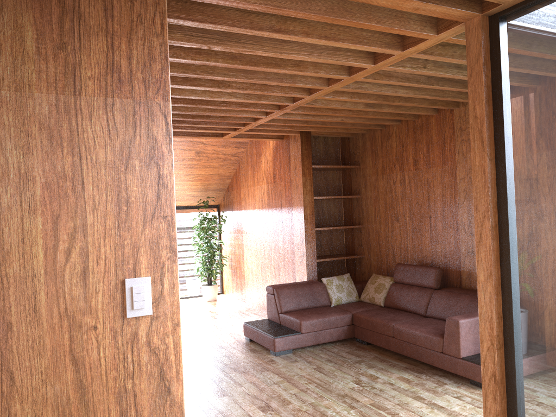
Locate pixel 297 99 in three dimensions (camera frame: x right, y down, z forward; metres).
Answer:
(0.10, -0.94, 4.06)

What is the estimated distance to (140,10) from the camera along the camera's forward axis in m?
1.60

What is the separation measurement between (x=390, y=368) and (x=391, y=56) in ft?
8.40

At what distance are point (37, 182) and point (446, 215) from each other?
4.13 m

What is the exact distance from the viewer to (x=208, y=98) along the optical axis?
3790 millimetres

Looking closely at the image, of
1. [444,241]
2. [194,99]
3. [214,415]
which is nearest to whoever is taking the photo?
[214,415]

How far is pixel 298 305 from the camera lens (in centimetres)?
517

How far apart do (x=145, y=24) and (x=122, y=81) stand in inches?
8.4

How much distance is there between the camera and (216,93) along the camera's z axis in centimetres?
382

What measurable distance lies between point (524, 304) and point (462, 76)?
73.4 inches

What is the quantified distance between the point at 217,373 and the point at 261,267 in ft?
9.14

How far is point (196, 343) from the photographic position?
17.0 ft

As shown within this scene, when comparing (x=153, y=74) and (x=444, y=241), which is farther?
(x=444, y=241)

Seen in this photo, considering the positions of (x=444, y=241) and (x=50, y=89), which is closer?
(x=50, y=89)

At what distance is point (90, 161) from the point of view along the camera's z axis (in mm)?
1518

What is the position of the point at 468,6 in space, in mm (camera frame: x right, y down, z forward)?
(885, -992, 2329)

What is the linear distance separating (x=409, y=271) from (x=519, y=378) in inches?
105

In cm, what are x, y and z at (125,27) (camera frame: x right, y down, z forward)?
(-53, -60, 158)

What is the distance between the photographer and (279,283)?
637 centimetres

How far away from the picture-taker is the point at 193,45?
2622 millimetres

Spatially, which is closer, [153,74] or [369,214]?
[153,74]

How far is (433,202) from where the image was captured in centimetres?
499

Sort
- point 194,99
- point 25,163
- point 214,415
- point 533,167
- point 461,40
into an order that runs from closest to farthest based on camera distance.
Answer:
point 25,163
point 533,167
point 461,40
point 214,415
point 194,99
